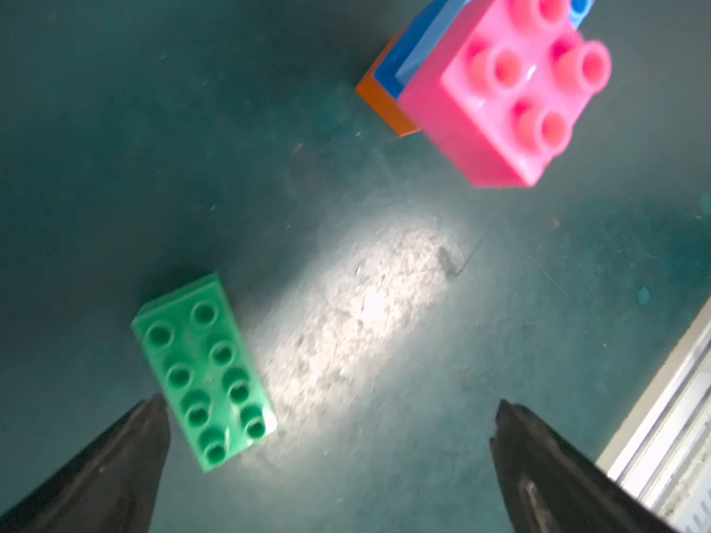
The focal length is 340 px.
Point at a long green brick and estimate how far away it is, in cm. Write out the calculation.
Position in the image: (185, 328)
Edge pixels: (170, 293), (247, 448)
Size in pixels = √((247 − 170)² + (448 − 293)²) = 173 px
Physical size ≈ 6.2 cm
Depth = focal length × physical size / size in pixels = 340 × 6.2 / 173 = 12.2 cm
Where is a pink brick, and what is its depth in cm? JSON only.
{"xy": [506, 83], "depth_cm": 7.0}
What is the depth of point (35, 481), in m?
0.130
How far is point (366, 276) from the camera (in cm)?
16.6
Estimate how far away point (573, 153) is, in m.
0.202
